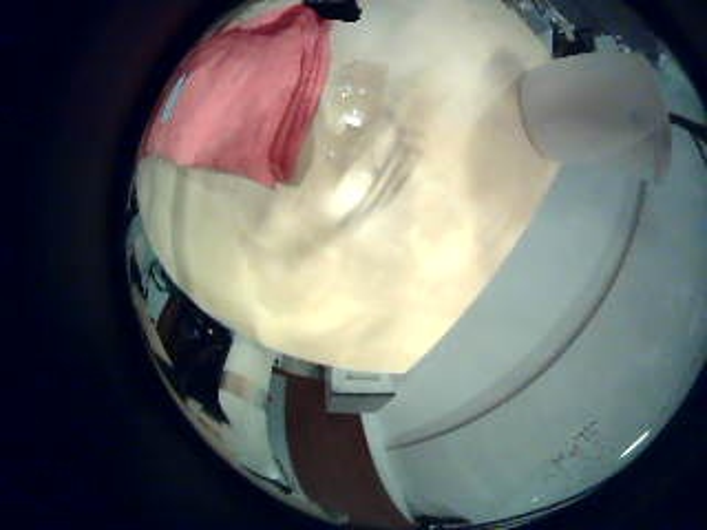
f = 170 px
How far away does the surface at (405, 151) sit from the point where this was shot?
16 cm
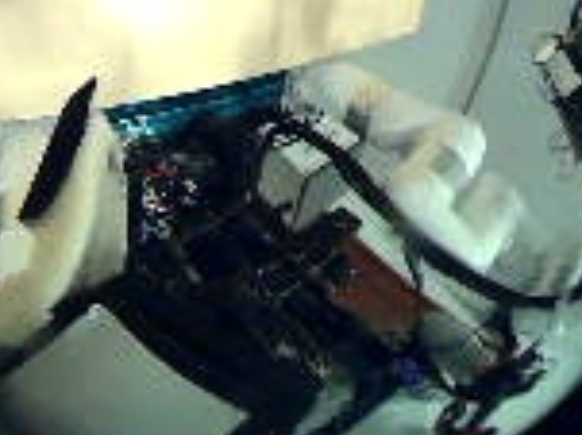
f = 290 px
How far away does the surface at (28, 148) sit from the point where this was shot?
22 cm
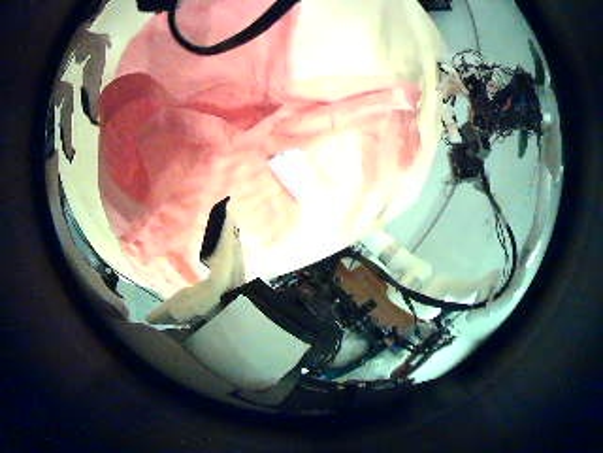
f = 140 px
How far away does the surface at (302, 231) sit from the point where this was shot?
26 cm
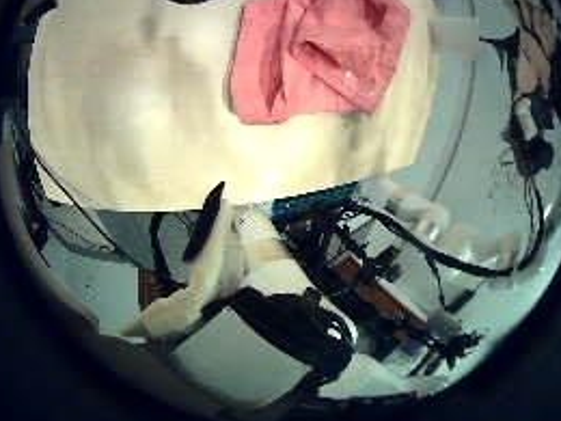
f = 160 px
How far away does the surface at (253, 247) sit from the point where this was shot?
27 cm
